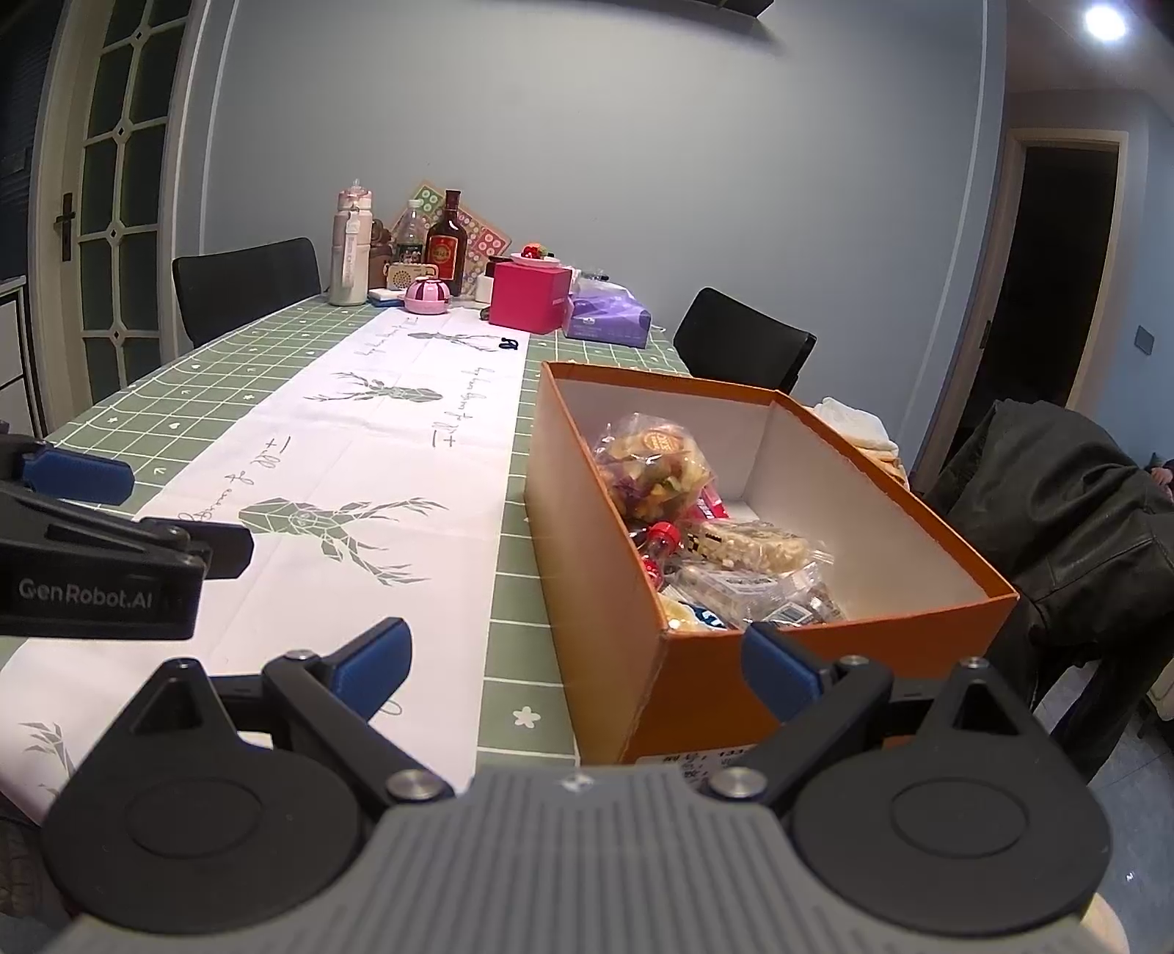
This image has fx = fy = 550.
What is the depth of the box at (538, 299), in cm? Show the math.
Physical size ~ 14.6 cm
Endpoints: (491, 294), (570, 303)
Size in pixels = sqrt((570 - 491)**2 + (303 - 294)**2) = 80 px
Distance = focal length * physical size / size in pixels = 550 * 14.6 / 80 = 100.4 cm
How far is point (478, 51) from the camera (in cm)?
93.1
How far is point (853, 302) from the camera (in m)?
1.222
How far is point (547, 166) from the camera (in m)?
1.078
